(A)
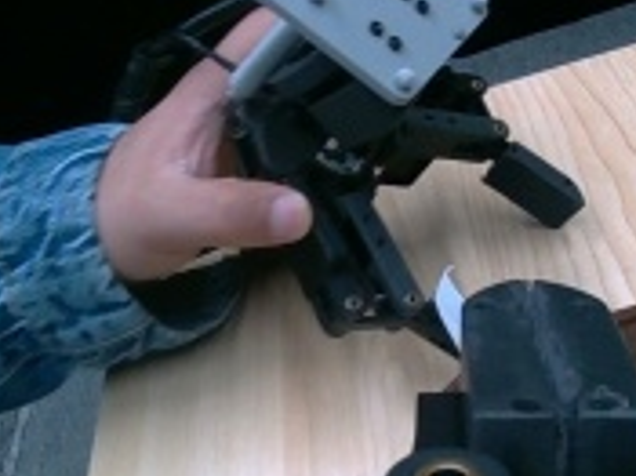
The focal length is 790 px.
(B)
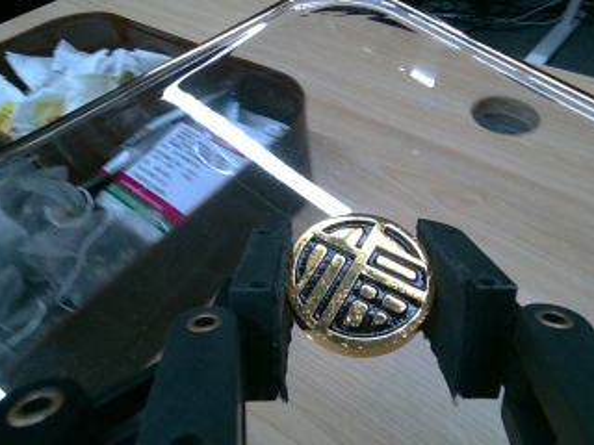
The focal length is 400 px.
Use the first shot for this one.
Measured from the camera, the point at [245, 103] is 11 in away.
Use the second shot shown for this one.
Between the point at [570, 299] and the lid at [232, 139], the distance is 8 in.
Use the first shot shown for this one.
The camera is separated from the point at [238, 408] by 13 in.
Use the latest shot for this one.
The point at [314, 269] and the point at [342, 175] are 8 in apart.
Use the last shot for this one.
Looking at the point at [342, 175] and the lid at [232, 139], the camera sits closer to the lid at [232, 139].
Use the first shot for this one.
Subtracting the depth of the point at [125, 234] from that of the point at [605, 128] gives 3 in.
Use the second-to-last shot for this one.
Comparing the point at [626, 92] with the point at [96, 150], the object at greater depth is the point at [626, 92].
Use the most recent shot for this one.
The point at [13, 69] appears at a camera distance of 12 in.
